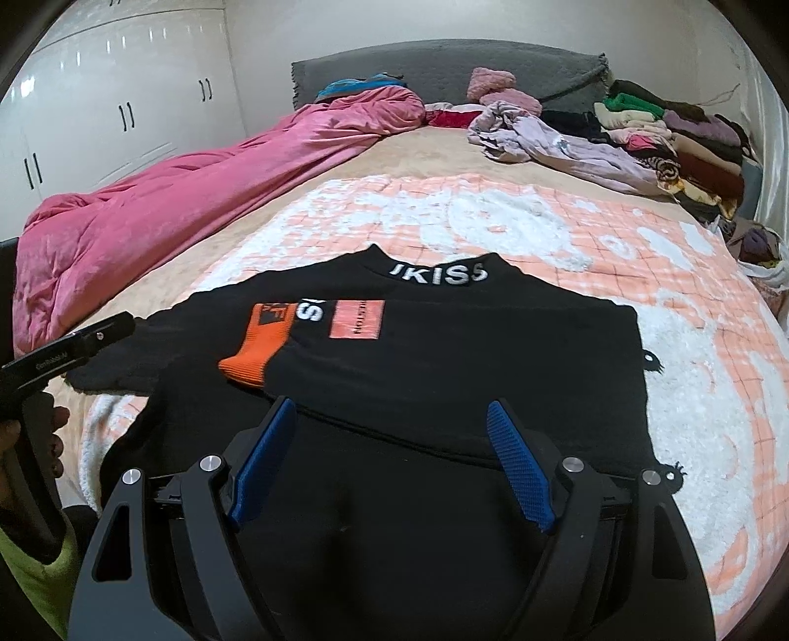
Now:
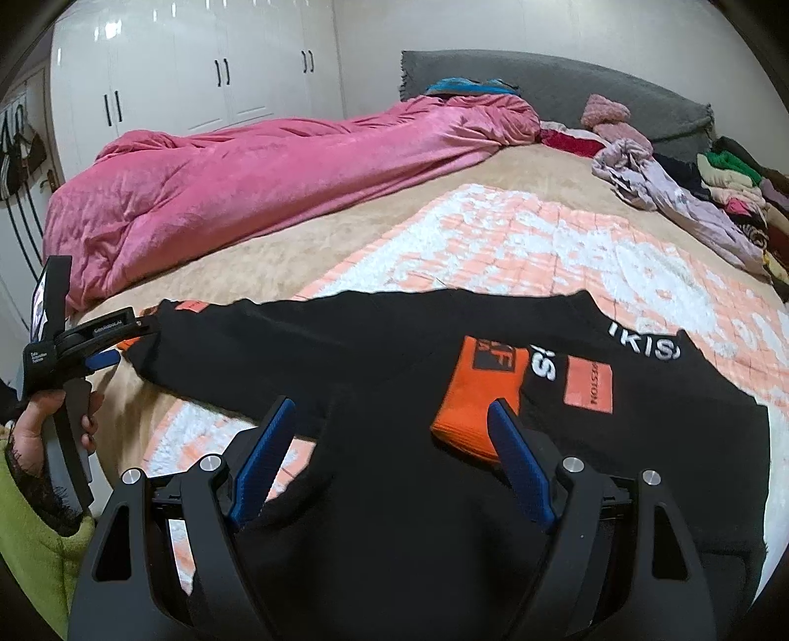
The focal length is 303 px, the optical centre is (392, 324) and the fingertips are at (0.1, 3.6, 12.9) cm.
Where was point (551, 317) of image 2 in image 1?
[332, 273]
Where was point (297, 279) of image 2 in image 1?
[173, 294]
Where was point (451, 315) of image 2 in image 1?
[254, 292]
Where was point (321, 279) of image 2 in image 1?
[187, 290]
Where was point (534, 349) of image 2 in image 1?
[303, 301]
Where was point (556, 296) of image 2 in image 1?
[343, 255]
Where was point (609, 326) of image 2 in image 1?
[392, 267]
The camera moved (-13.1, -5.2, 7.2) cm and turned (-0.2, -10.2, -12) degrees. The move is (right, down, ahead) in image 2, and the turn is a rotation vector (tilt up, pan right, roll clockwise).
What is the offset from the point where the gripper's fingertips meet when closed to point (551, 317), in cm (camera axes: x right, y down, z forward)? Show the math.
Same point in image 1: (332, 273)
Lens distortion: too large to triangulate
Depth ~ 23.3 cm
Right of the camera ~ 13.6 cm
Down from the camera ~ -0.6 cm
Offset = (right, down, depth) - fingertips = (13.6, -0.6, 23.3) - (0.1, 3.6, 12.9) = (13.5, -4.2, 10.4) cm
Between the fingers? no
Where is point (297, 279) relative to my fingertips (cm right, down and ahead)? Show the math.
Same point in image 1: (173, 294)
Lens distortion: too large to triangulate
Depth ~ 34.6 cm
Right of the camera ~ -11.3 cm
Down from the camera ~ -5.4 cm
Offset = (right, down, depth) - fingertips = (-11.3, -5.4, 34.6) - (0.1, 3.6, 12.9) = (-11.4, -9.0, 21.7) cm
Between the fingers? no
